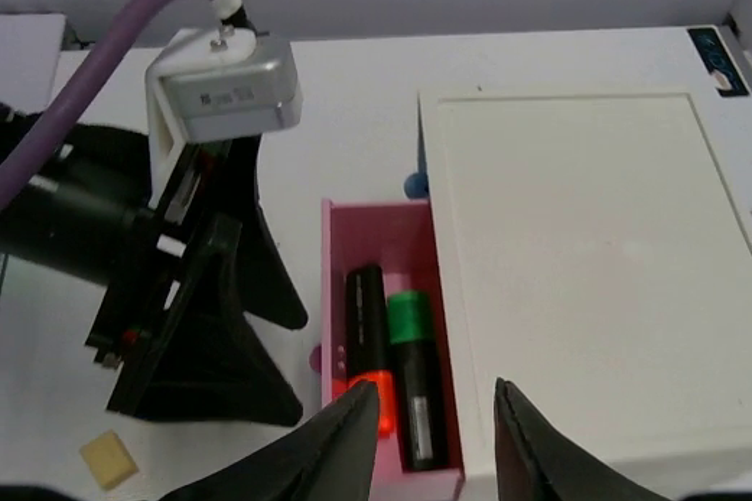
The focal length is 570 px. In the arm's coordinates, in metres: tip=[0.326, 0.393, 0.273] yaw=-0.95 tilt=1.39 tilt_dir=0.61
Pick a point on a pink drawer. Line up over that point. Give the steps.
Pink drawer: pixel (390, 236)
Going straight down, the gripper lands at: (421, 490)
Gap right in the picture ≈ -0.024 m
Gap up in the picture ≈ 0.147 m
Picture right, in the arm's axes = (cos(yaw), sin(yaw)) = (cos(-0.95), sin(-0.95)) = (0.582, -0.813)
Picture up, in the arm's axes = (-sin(yaw), cos(yaw)) = (0.813, 0.582)
Move = gap right * picture right + gap up * picture up = -0.024 * (0.582, -0.813) + 0.147 * (0.813, 0.582) = (0.106, 0.105) m
Goal = tip + move = (0.326, 0.393) + (0.106, 0.105) = (0.432, 0.498) m
Distance to move = sqrt(0.106^2 + 0.105^2) = 0.149 m
Lined up to begin with (within 0.02 m)? 0.149 >= 0.02, so no
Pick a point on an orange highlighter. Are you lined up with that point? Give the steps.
Orange highlighter: pixel (367, 316)
Going straight down, the gripper lands at: (421, 490)
Gap right in the picture ≈ -0.035 m
Gap up in the picture ≈ 0.109 m
Picture right, in the arm's axes = (cos(yaw), sin(yaw)) = (cos(-0.95), sin(-0.95)) = (0.582, -0.813)
Picture up, in the arm's axes = (-sin(yaw), cos(yaw)) = (0.813, 0.582)
Move = gap right * picture right + gap up * picture up = -0.035 * (0.582, -0.813) + 0.109 * (0.813, 0.582) = (0.068, 0.092) m
Goal = tip + move = (0.326, 0.393) + (0.068, 0.092) = (0.394, 0.485) m
Distance to move = sqrt(0.068^2 + 0.092^2) = 0.114 m
Lined up (within 0.02 m)? 0.114 >= 0.02, so no
